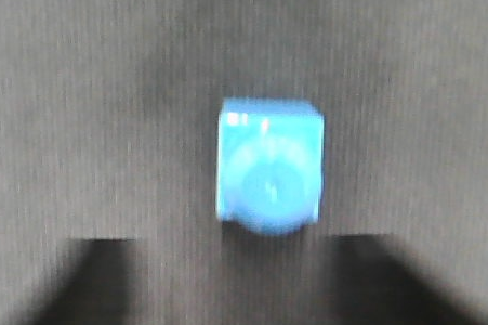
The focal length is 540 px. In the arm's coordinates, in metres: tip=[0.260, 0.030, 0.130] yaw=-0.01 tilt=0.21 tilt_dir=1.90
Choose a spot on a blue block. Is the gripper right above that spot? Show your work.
Blue block: pixel (269, 139)
Where the gripper would land: (235, 219)
Gap right in the picture ≈ 0.010 m
Gap up in the picture ≈ 0.021 m
Picture right, in the arm's axes = (cos(yaw), sin(yaw)) = (cos(-0.01), sin(-0.01)) = (1.000, -0.010)
Picture up, in the arm's axes = (-sin(yaw), cos(yaw)) = (0.010, 1.000)
Move = gap right · picture right + gap up · picture up = 0.010 · (1.000, -0.010) + 0.021 · (0.010, 1.000) = (0.010, 0.021) m
Target = tip + move = (0.260, 0.030) + (0.010, 0.021) = (0.270, 0.051) m
Length of the move = √(0.010² + 0.021²) = 0.023 m
Lined up (within 0.02 m)? 0.023 ≥ 0.02, so no
